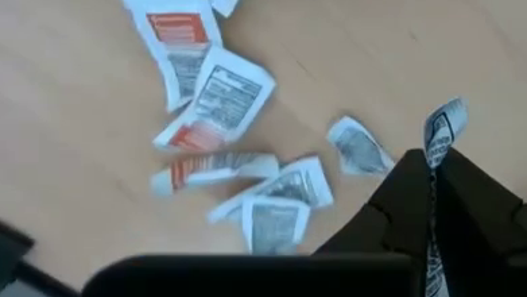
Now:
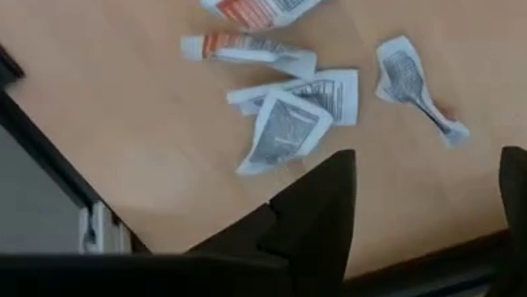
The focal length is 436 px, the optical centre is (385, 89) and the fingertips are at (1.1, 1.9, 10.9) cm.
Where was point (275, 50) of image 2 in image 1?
[236, 163]
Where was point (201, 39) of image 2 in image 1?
[169, 172]
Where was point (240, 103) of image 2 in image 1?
[223, 218]
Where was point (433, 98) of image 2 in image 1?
[392, 158]
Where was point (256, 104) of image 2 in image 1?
[237, 214]
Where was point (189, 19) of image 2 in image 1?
[152, 158]
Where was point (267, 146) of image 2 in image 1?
[262, 243]
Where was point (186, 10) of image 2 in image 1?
[147, 152]
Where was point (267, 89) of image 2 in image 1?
[241, 198]
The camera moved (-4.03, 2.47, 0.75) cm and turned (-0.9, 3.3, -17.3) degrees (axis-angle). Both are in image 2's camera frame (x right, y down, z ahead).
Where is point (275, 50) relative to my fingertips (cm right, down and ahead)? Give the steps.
In image 1: (236, 163)
Lens distortion: small
With the camera's turn undone = (236, 163) rotated by (0.9, -3.3, 17.3) degrees = (193, 105)
Shift in x = 193 − 275 = -82 px
Pixels from centre = 193 − 385 = -192 px
Depth = (focal length × move right − pixels from centre × move ahead) / shift = (436 × (-4.03) − (-192) × 0.75) / (-82) = (-1757.08 − (-144)) / (-82) = -1613.08 / (-82) = 19.7 cm
Right of the camera = (x − centre x) × depth / focal length = (275 − 385) × 19.7 / 436 = -5.0 cm
Down from the camera = (y − centre y) × depth / focal length = (50 − 89) × 19.7 / 436 = -1.8 cm
From the fingertips = (right, down, depth) − fingertips = (-5.0, -1.8, 19.7) − (1.1, 1.9, 10.9) = (-6.1, -3.7, 8.8) cm
Would the fingertips close on that exact spot? no
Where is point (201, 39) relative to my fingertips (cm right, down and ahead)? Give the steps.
In image 1: (169, 172)
Lens distortion: small
With the camera's turn undone = (169, 172) rotated by (0.9, -3.3, 17.3) degrees = (123, 94)
Shift in x = 123 − 201 = -78 px
Pixels from centre = 123 − 385 = -262 px
Depth = (focal length × move right − pixels from centre × move ahead) / shift = (436 × (-4.03) − (-262) × 0.75) / (-78) = (-1757.08 − (-196.5)) / (-78) = -1560.58 / (-78) = 20.0 cm
Right of the camera = (x − centre x) × depth / focal length = (201 − 385) × 20.0 / 436 = -8.4 cm
Down from the camera = (y − centre y) × depth / focal length = (39 − 89) × 20.0 / 436 = -2.3 cm
From the fingertips = (right, down, depth) − fingertips = (-8.4, -2.3, 20.0) − (1.1, 1.9, 10.9) = (-9.5, -4.2, 9.1) cm
Would the fingertips close on that exact spot? no
